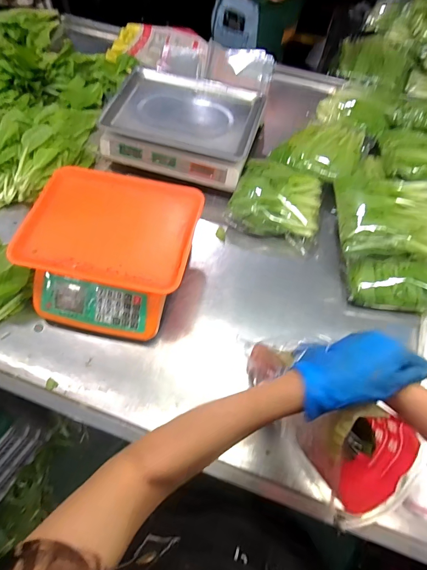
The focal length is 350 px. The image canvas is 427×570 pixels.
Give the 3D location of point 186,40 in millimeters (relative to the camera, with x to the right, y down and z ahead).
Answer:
(-86, -774, 1094)

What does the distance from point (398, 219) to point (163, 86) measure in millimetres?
616

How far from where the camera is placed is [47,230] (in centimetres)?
61.1

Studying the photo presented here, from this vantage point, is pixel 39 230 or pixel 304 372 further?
pixel 39 230

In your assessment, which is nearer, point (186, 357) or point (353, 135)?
point (186, 357)

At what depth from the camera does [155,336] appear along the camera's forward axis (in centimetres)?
64.0

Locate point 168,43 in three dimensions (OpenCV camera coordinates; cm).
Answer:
(-14.0, -75.6, 108.4)

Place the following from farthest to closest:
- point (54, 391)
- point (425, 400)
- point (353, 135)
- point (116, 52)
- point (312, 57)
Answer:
point (312, 57) > point (116, 52) > point (353, 135) > point (54, 391) > point (425, 400)

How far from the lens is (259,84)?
1046mm

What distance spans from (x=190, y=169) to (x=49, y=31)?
814 mm

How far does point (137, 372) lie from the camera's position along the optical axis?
0.606 meters

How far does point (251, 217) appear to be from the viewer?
0.717 m

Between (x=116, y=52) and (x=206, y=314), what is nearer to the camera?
(x=206, y=314)

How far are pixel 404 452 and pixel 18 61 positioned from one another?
3.663 feet

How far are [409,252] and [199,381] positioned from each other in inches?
17.57

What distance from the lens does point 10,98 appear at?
2.974ft

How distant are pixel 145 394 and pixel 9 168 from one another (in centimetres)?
59.1

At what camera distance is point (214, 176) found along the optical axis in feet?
2.534

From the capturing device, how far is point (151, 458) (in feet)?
1.071

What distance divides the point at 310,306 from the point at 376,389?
368 millimetres

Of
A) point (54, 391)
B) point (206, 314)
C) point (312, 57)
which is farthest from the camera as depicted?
point (312, 57)

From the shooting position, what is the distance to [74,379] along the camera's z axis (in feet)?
1.977

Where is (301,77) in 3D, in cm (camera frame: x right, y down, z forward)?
(26.3, -62.4, 103.9)
